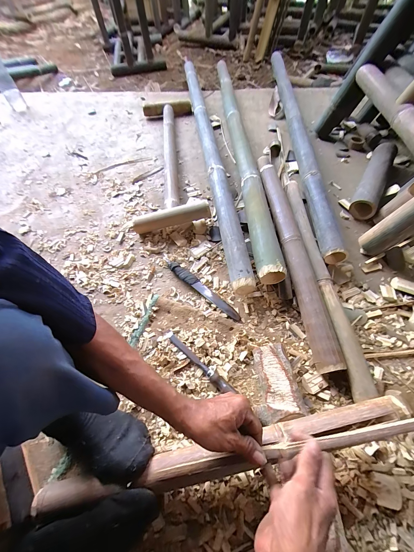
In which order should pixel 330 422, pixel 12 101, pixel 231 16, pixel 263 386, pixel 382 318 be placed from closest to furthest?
pixel 330 422, pixel 263 386, pixel 382 318, pixel 12 101, pixel 231 16

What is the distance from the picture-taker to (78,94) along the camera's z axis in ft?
4.106

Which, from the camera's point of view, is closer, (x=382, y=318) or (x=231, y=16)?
(x=382, y=318)

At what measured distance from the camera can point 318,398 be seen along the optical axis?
19.01 inches

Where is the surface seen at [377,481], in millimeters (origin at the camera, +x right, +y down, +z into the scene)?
(297, 357, 400)

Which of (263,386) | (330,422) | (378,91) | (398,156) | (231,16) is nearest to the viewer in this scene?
(330,422)

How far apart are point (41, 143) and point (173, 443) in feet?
4.224

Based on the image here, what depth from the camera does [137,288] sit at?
0.654 meters

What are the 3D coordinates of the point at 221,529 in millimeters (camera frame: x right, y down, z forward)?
(25, 428, 389)

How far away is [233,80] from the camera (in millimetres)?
1660

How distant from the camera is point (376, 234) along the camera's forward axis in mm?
625

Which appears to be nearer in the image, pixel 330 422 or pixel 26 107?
pixel 330 422

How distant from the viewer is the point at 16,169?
95.1cm

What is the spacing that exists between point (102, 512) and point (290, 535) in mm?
303

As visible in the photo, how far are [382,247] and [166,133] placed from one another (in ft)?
2.974

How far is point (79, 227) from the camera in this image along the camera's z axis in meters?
0.774

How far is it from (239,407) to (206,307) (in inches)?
11.49

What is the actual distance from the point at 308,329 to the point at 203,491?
377 mm

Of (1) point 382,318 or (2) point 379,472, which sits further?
(1) point 382,318

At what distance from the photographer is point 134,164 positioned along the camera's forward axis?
94.3cm

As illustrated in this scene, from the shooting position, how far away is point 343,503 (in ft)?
1.314

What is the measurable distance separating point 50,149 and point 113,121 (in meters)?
0.325

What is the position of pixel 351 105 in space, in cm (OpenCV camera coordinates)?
(56.1, -66.2, 89.6)
